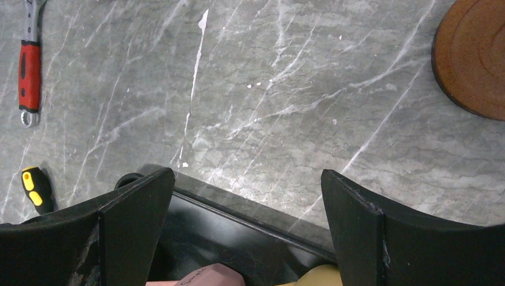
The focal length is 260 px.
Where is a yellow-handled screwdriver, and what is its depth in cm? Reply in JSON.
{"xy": [34, 178], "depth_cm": 39.7}
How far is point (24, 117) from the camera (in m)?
0.41
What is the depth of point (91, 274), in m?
0.08
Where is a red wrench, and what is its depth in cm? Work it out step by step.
Pixel: (28, 86)
Endpoints: (19, 62), (40, 64)
Span in the image = √((40 − 19)² + (64 − 62)²) = 21 px
Physical span ≈ 3.1 cm
Depth = focal length × physical span / span in the image = 260 × 3.1 / 21 = 38.4 cm
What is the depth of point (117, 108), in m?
0.35
